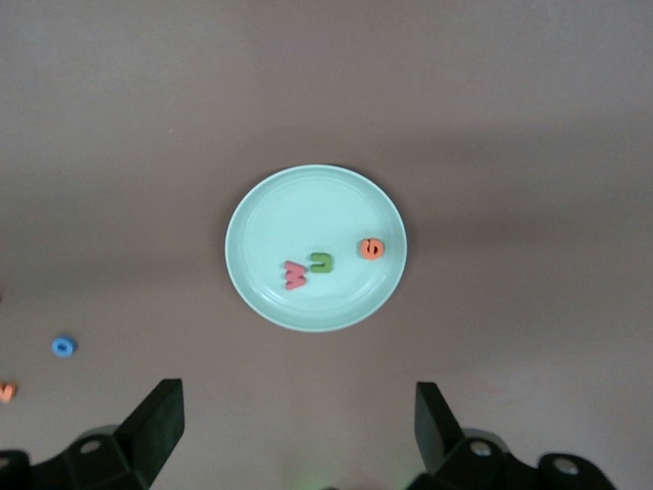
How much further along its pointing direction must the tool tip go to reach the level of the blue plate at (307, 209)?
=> 280 millimetres forward.
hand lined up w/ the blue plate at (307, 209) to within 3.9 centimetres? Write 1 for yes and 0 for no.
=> 0
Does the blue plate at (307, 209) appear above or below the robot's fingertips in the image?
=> Above.
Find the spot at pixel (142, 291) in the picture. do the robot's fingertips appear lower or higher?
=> Lower.
